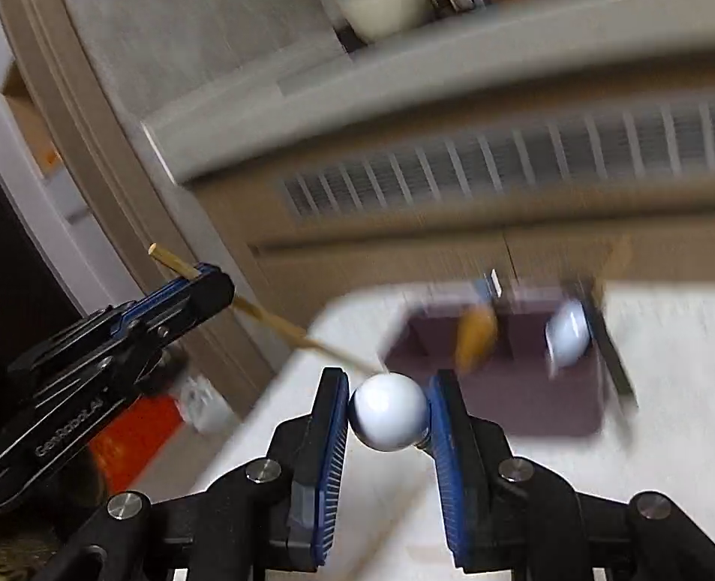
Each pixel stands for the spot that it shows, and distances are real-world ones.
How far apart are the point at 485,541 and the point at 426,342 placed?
1.285ft

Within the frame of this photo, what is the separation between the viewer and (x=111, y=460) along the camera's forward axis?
1.553 metres

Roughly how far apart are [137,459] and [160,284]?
1.105 meters

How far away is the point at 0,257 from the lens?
1527 mm

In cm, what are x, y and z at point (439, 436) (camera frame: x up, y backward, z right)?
(-3.4, -10.2, 1.8)

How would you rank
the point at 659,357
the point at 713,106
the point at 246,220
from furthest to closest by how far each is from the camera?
1. the point at 246,220
2. the point at 659,357
3. the point at 713,106

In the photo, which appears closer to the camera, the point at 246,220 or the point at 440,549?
the point at 440,549

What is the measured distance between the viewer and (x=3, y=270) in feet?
5.049

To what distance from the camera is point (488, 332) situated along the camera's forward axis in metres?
0.386

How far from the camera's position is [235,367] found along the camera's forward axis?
81.7cm

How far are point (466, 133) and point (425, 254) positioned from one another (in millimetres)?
181

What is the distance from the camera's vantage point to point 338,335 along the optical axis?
64.7cm

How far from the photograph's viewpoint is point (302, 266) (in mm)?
731

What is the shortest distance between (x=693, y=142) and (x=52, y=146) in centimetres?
205.3

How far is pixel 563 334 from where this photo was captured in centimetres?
35.2

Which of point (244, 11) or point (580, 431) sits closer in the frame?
point (580, 431)

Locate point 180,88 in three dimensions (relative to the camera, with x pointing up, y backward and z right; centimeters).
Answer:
(34.9, -71.6, -31.8)

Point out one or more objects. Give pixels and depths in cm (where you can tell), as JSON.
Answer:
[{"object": "orange-handled utensil", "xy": [477, 337], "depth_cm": 38.9}, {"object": "slatted vent", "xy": [526, 160], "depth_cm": 42.6}, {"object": "white spoon", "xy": [570, 332], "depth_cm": 34.5}, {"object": "chopstick", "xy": [278, 325]}]
